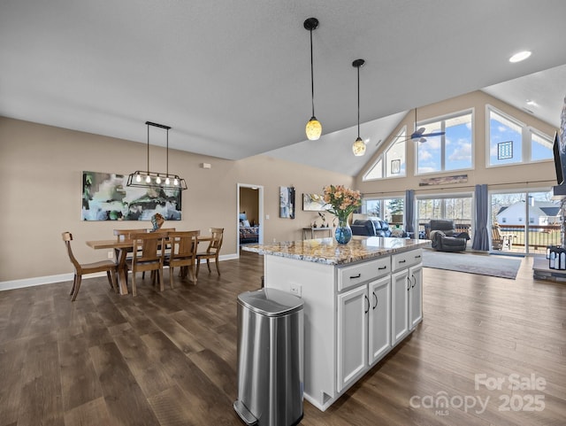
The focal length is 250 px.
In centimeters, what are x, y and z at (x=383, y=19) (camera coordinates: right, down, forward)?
(76, -147, 188)

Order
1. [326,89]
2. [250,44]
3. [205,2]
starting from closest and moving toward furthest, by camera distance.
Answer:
1. [205,2]
2. [250,44]
3. [326,89]

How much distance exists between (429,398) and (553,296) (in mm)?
3488

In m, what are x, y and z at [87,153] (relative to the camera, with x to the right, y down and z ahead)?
(-3.60, -1.09, 4.55)

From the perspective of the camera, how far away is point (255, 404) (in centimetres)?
140

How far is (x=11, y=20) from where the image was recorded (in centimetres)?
189

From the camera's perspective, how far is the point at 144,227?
205 inches

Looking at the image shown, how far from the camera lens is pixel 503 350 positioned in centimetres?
216

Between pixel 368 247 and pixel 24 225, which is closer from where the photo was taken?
pixel 368 247

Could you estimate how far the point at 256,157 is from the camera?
7.32m

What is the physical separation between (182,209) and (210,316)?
344 cm

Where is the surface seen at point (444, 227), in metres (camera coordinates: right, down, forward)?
(5.42, 0.48, 8.31)

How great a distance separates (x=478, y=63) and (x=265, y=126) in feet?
9.20

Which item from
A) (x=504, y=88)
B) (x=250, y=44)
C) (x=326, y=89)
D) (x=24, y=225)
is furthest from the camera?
(x=504, y=88)

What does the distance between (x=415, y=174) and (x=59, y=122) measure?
10302mm

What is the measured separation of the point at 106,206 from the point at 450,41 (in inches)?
222

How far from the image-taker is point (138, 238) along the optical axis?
3.60 m

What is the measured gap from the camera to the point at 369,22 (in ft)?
6.31

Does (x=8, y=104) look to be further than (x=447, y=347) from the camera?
Yes

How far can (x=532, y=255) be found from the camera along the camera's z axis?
23.4ft

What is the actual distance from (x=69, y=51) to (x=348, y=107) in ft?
10.2

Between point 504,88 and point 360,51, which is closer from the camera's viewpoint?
point 360,51

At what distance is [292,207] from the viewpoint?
8.41 m
